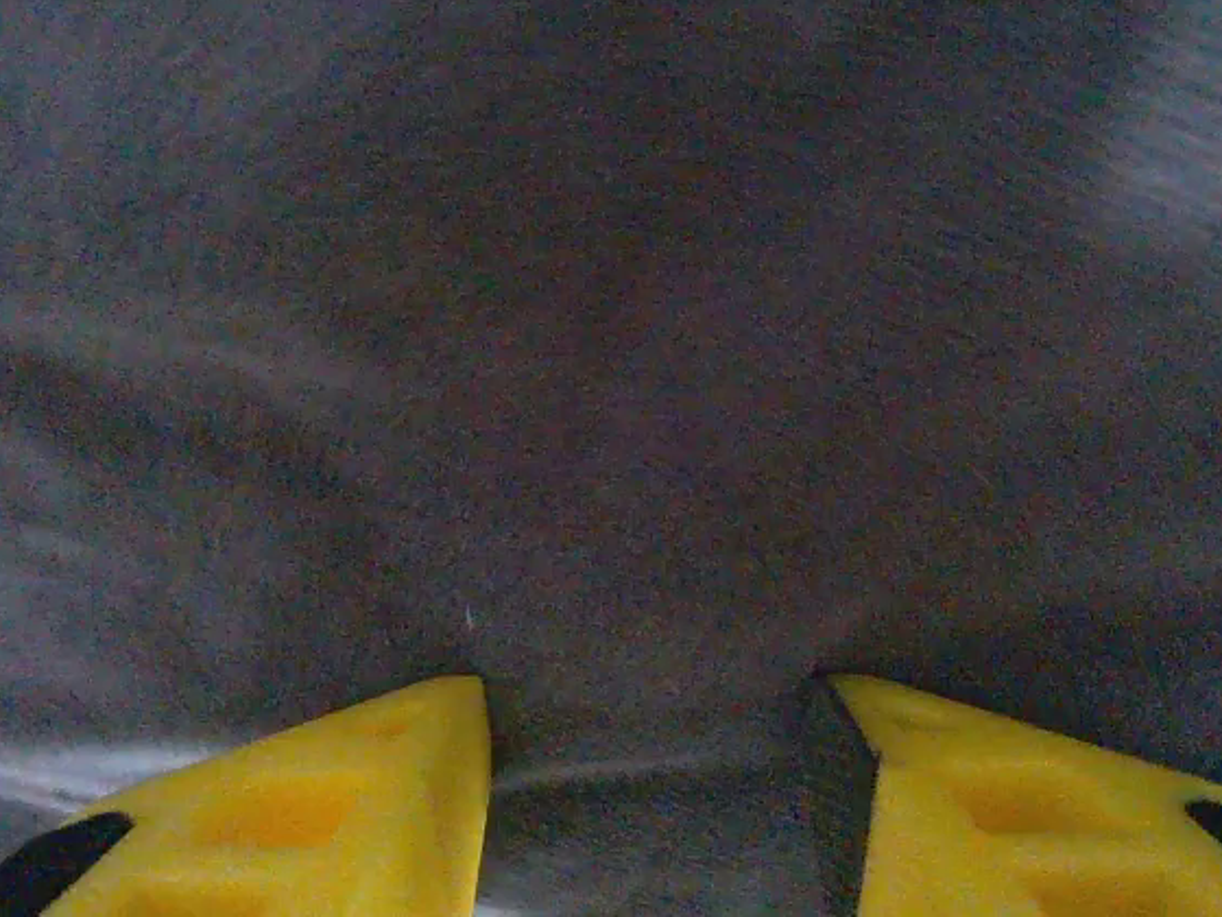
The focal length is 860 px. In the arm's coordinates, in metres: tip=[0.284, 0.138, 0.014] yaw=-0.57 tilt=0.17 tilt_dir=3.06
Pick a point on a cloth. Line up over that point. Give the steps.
Cloth: pixel (644, 413)
Going straight down, the gripper lands at: (649, 704)
Error right in the picture ≈ -0.001 m
Error up in the picture ≈ 0.036 m
Picture right, in the arm's axes = (cos(yaw), sin(yaw)) = (cos(-0.57), sin(-0.57)) = (0.842, -0.540)
Picture up, in the arm's axes = (-sin(yaw), cos(yaw)) = (0.540, 0.842)
Move = error right × picture right + error up × picture up = -0.001 × (0.842, -0.540) + 0.036 × (0.540, 0.842) = (0.019, 0.031) m
Goal = tip + move = (0.284, 0.138) + (0.019, 0.031) = (0.303, 0.169) m
Distance to move = √(0.019² + 0.031²) = 0.036 m
Already lined up (within 0.02 m)? 0.036 ≥ 0.02, so no
